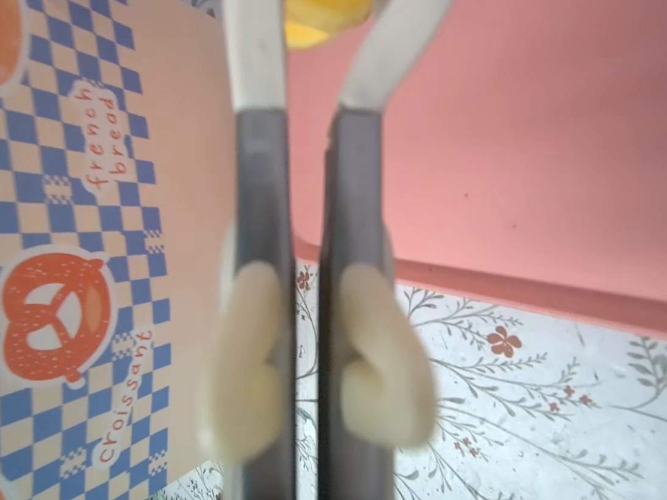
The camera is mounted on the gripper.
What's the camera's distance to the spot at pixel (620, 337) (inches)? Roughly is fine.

Somewhere near 7 inches.

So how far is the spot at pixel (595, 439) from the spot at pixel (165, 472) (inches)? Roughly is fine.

My estimate is 8 inches.

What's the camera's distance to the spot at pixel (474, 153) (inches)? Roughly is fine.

Close to 8 inches.

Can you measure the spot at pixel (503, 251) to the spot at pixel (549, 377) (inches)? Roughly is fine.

About 2 inches, straight-line.

